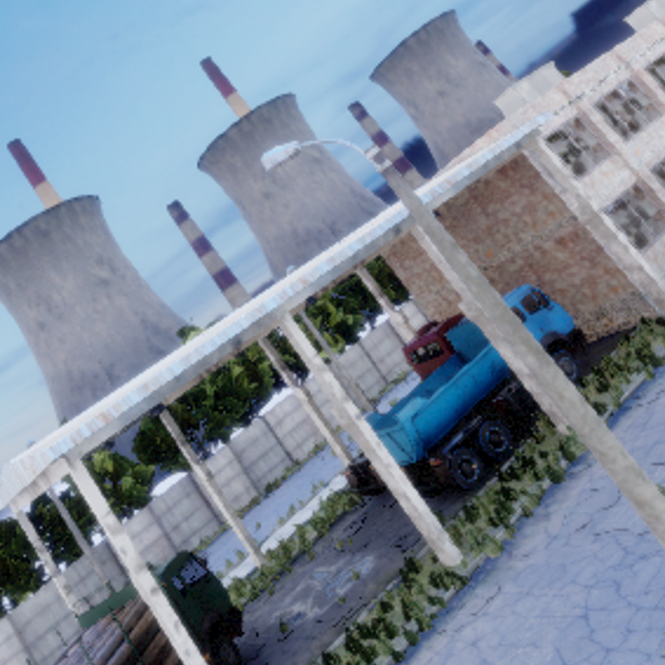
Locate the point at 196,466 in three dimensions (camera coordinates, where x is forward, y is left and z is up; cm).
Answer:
(3253, 595, -538)

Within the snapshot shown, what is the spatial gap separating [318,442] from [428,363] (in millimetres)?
17714

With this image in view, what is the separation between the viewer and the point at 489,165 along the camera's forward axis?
26.6 metres

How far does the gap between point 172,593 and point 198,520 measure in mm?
22734

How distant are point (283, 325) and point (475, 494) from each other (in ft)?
26.9

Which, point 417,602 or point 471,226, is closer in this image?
point 417,602

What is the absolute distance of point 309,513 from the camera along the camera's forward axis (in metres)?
36.8

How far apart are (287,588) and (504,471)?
892 cm

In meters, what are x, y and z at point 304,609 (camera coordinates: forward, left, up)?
(25.87, 1.21, -8.42)

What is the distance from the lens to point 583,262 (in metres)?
31.1

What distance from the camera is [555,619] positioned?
16786 millimetres

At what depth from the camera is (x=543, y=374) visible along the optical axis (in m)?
12.5

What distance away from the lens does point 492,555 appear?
20842mm

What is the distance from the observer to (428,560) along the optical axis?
23.2 meters

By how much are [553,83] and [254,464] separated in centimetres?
2754

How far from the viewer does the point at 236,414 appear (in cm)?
5205

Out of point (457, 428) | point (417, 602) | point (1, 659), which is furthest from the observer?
point (1, 659)

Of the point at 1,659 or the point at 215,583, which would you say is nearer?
the point at 215,583

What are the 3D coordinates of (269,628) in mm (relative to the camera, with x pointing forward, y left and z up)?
(26213, 2346, -9173)

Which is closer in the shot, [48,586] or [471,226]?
[471,226]

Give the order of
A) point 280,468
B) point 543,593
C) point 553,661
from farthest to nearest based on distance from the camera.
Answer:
point 280,468
point 543,593
point 553,661

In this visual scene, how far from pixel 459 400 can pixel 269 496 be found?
2216 cm

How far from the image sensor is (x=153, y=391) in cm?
1847
